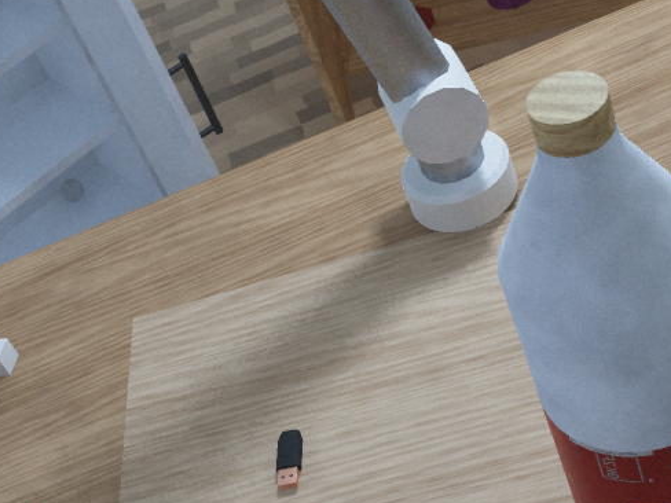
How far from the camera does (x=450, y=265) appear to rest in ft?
2.855

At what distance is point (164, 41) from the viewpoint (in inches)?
95.90

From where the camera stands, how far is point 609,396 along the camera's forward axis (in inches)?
20.09

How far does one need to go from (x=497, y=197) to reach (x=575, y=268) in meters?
0.399

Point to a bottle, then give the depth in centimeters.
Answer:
(631, 341), 48.6 centimeters

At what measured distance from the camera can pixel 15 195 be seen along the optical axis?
6.103 ft

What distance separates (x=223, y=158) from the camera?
211.0 cm

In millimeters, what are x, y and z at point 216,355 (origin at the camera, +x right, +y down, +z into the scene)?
(-81, 71, 881)

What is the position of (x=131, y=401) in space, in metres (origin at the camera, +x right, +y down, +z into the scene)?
(-0.139, 0.102, 0.876)

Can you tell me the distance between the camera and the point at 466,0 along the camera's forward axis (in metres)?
2.191

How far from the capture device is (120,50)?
160.1 centimetres

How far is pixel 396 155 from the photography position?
97.3cm

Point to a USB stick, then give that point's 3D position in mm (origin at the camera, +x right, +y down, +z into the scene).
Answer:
(289, 458), at (-28, 126, 785)

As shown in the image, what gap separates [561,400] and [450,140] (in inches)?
13.28
